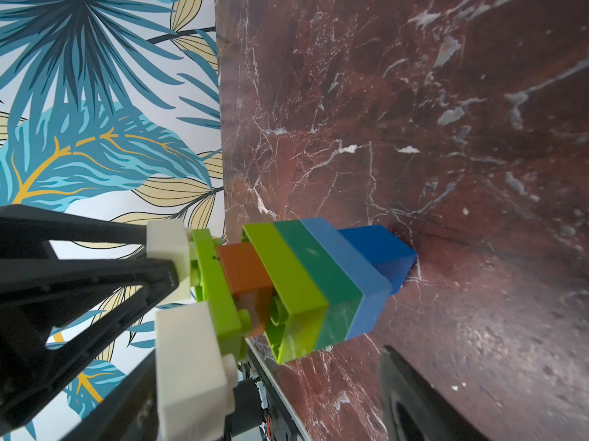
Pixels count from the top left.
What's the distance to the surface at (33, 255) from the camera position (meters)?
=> 0.113
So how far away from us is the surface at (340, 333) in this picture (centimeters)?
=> 12.3
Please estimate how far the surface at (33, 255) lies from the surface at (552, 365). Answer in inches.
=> 9.5
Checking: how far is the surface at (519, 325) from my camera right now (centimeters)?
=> 12.4
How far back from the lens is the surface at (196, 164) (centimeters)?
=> 61.1
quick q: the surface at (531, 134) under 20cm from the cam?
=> yes
